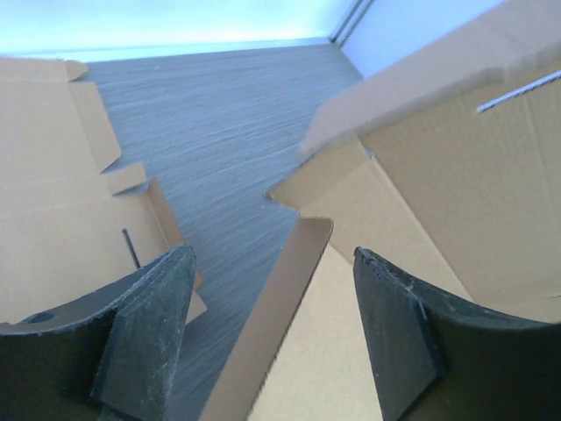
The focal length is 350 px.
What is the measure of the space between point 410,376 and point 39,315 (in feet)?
0.293

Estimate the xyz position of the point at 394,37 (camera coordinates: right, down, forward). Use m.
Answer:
(0.233, -0.363, 0.707)

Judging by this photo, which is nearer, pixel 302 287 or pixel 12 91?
pixel 302 287

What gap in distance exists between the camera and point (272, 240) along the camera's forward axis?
0.418m

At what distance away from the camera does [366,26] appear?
738 millimetres

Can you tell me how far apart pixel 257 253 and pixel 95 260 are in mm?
167

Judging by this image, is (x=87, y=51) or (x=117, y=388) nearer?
(x=117, y=388)

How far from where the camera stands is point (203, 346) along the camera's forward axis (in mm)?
324

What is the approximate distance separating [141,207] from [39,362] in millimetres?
328

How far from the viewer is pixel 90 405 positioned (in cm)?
7.2

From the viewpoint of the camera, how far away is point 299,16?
65.3 cm

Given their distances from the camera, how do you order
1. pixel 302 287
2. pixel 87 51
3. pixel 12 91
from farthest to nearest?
pixel 87 51 → pixel 12 91 → pixel 302 287

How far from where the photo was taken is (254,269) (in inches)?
15.27

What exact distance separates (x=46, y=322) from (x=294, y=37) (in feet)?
2.400

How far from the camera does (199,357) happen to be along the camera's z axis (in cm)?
31.7

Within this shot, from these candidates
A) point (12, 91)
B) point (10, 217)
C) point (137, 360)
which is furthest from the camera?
point (12, 91)

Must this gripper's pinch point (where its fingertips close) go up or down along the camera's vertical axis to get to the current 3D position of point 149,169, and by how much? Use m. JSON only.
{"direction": "up", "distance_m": 0.067}

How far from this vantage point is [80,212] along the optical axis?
330 millimetres

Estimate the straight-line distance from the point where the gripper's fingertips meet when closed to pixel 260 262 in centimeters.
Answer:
25.1

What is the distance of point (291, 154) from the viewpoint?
50.8 cm

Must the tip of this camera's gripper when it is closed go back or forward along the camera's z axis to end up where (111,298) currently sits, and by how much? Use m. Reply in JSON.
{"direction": "back", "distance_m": 0.063}

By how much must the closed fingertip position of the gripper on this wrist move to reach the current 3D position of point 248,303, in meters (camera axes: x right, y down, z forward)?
(-0.031, 0.079, 0.215)

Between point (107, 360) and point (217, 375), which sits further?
point (217, 375)

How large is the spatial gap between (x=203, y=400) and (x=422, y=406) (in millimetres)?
270

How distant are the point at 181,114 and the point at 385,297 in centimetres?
41.0

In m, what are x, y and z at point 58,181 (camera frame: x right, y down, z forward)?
(-0.219, -0.030, 0.335)

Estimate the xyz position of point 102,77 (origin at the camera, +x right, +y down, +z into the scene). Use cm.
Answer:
(-22.0, -16.6, 42.1)
